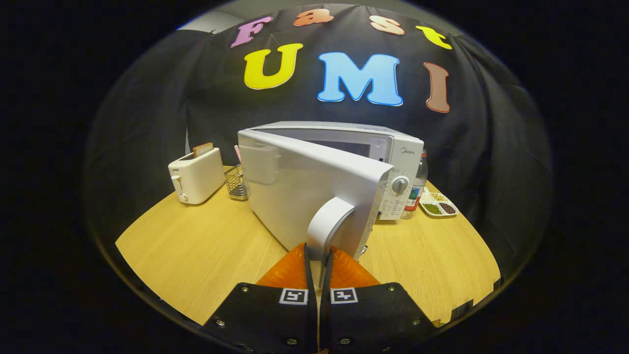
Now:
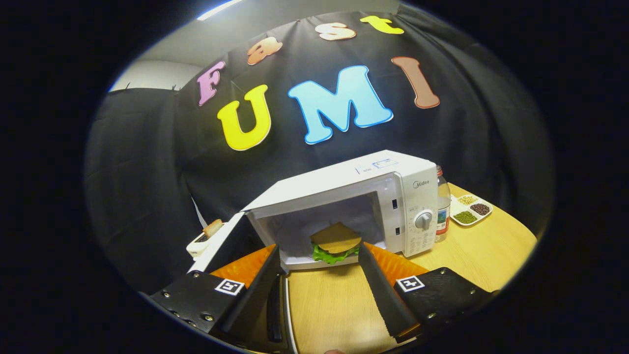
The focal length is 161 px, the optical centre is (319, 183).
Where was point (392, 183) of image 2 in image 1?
[385, 143]
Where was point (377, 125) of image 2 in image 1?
[385, 105]
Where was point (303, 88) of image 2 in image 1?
[335, 56]
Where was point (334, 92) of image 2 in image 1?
[360, 68]
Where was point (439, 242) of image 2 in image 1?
[404, 219]
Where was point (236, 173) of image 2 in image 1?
[239, 110]
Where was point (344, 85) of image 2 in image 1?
[372, 66]
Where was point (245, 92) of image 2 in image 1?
[280, 45]
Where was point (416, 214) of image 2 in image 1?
[396, 177]
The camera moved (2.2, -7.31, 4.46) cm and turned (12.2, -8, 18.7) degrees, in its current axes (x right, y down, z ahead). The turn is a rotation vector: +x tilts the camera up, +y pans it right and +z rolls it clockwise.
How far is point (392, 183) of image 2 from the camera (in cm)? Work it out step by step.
In image 1: (385, 143)
Lens distortion: too large to triangulate
Depth ≈ 24.2 cm
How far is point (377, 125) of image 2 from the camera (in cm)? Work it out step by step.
In image 1: (385, 105)
Lens distortion: too large to triangulate
Depth ≈ 52.7 cm
